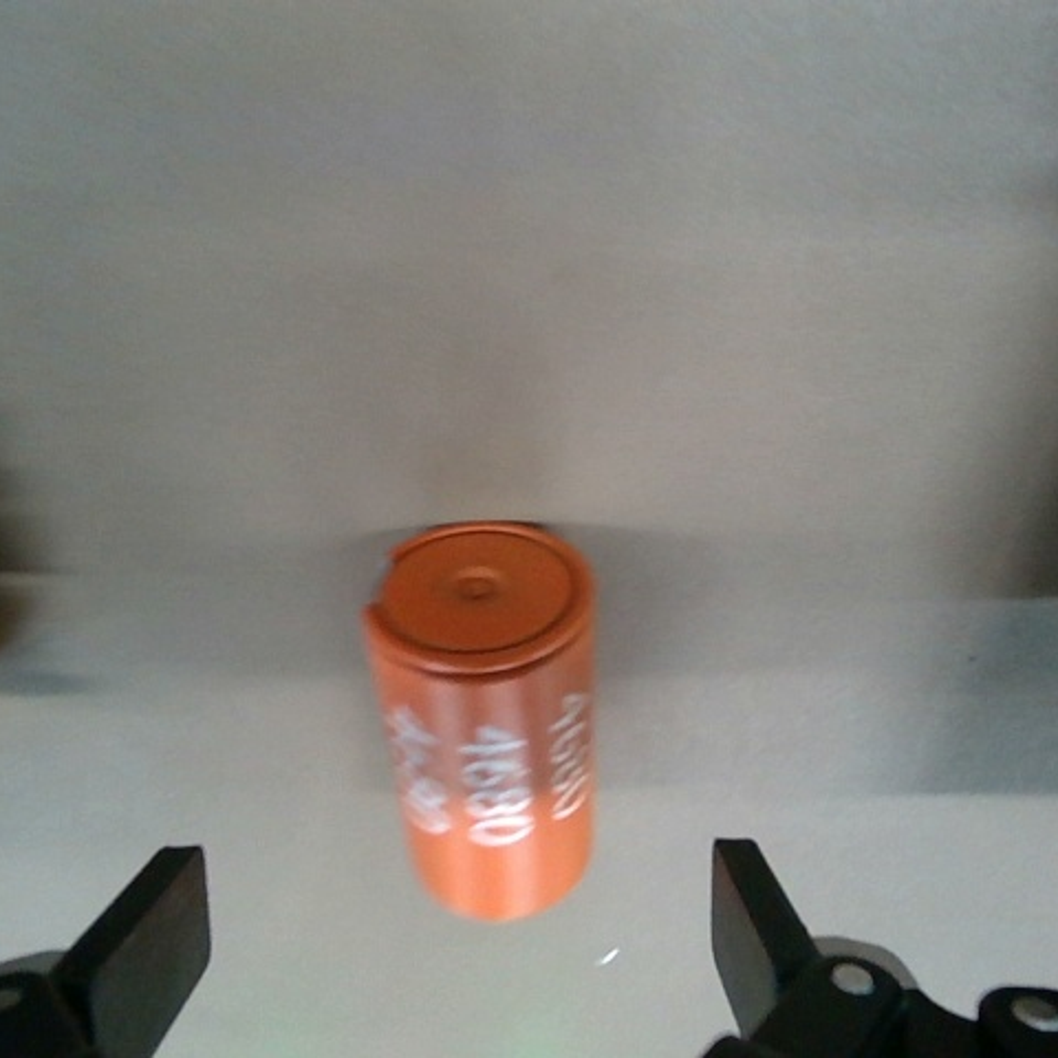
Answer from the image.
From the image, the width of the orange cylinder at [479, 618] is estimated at 0.041m.
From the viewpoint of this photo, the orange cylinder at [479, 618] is 0.160m away.
